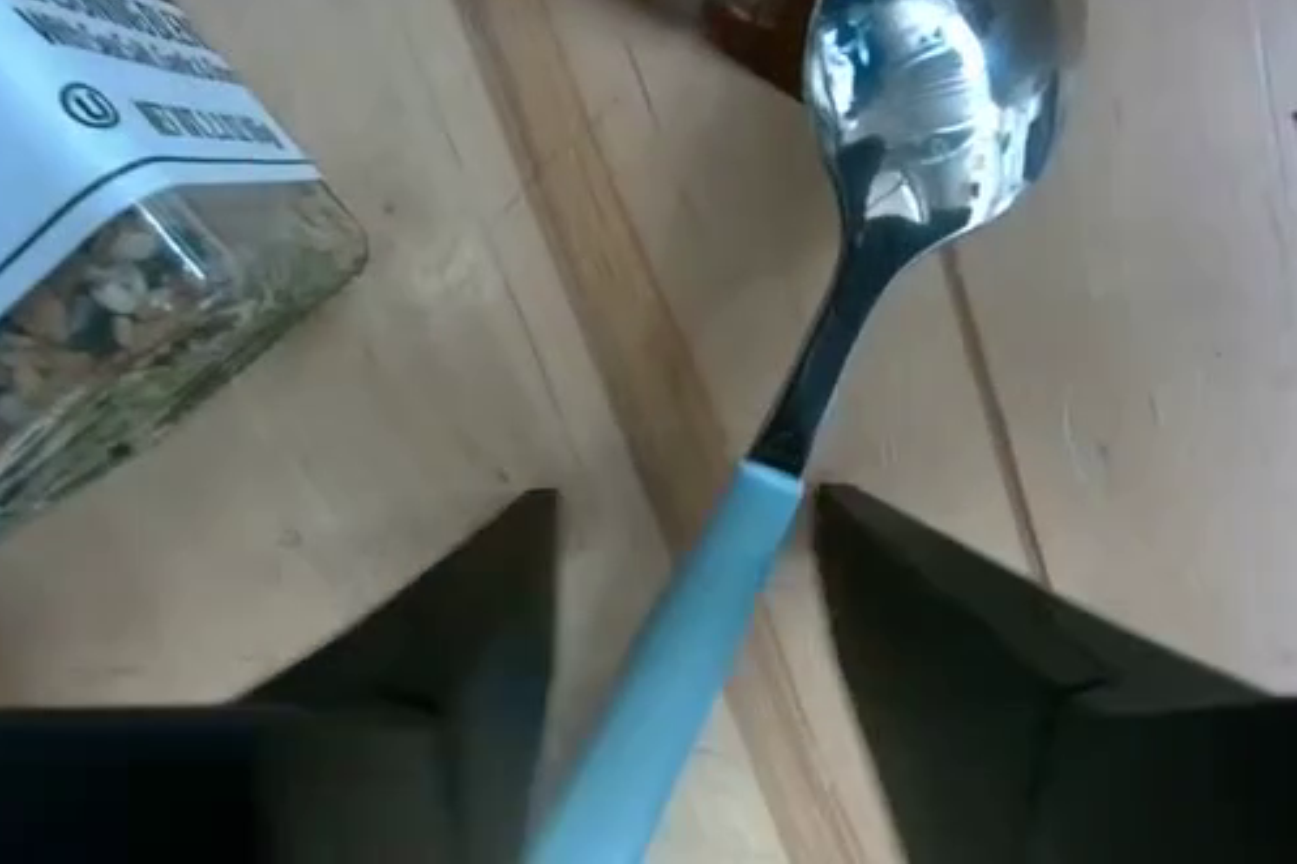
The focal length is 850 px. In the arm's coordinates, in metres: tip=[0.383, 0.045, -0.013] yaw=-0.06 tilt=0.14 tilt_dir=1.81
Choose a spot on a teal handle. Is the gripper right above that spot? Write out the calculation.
Teal handle: at (596, 828)
Where the gripper would land: (706, 531)
Error right in the image ≈ -0.013 m
Error up in the image ≈ -0.025 m
Image right, in the arm's axes = (cos(yaw), sin(yaw)) = (cos(-0.06), sin(-0.06)) = (0.998, -0.060)
Image up, in the arm's axes = (-sin(yaw), cos(yaw)) = (0.060, 0.998)
Move = error right · image right + error up · image up = -0.013 · (0.998, -0.060) + (-0.025) · (0.060, 0.998) = (-0.014, -0.024) m
New position = tip + move = (0.383, 0.045) + (-0.014, -0.024) = (0.369, 0.021) m
Length of the move = √((-0.014)² + (-0.024)²) = 0.028 m
Lined up (within 0.02 m)? 0.028 ≥ 0.02, so no
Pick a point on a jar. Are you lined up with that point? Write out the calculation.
Jar: at (16, 353)
Where the gripper would land: (706, 531)
Error right in the image ≈ -0.050 m
Error up in the image ≈ 0.031 m
Image right, in the arm's axes = (cos(yaw), sin(yaw)) = (cos(-0.06), sin(-0.06)) = (0.998, -0.060)
Image up, in the arm's axes = (-sin(yaw), cos(yaw)) = (0.060, 0.998)
Move = error right · image right + error up · image up = -0.050 · (0.998, -0.060) + 0.031 · (0.060, 0.998) = (-0.048, 0.034) m
New position = tip + move = (0.383, 0.045) + (-0.048, 0.034) = (0.335, 0.079) m
Length of the move = √((-0.048)² + 0.034²) = 0.059 m
Lined up (within 0.02 m)? 0.059 ≥ 0.02, so no
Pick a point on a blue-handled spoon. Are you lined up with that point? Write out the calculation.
Blue-handled spoon: at (938, 45)
Where the gripper would land: (706, 531)
Error right in the image ≈ 0.020 m
Error up in the image ≈ 0.056 m
Image right, in the arm's axes = (cos(yaw), sin(yaw)) = (cos(-0.06), sin(-0.06)) = (0.998, -0.060)
Image up, in the arm's axes = (-sin(yaw), cos(yaw)) = (0.060, 0.998)
Move = error right · image right + error up · image up = 0.020 · (0.998, -0.060) + 0.056 · (0.060, 0.998) = (0.023, 0.055) m
New position = tip + move = (0.383, 0.045) + (0.023, 0.055) = (0.406, 0.100) m
Length of the move = √(0.023² + 0.055²) = 0.060 m
Lined up (within 0.02 m)? 0.060 ≥ 0.02, so no
